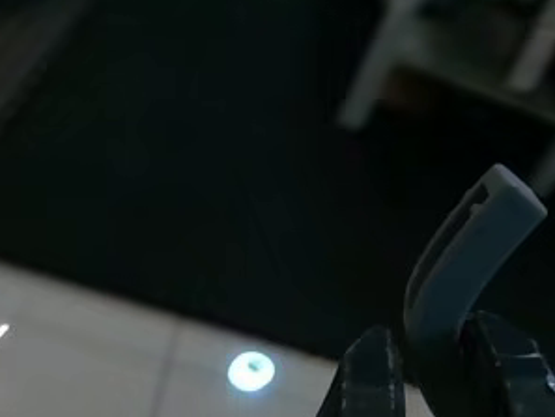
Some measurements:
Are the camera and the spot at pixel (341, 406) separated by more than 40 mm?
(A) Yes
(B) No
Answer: A
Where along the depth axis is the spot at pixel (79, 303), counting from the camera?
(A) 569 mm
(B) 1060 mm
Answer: B
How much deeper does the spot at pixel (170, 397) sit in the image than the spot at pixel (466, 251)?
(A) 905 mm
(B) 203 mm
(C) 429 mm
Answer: A
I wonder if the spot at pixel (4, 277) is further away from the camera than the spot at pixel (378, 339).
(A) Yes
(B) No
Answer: A
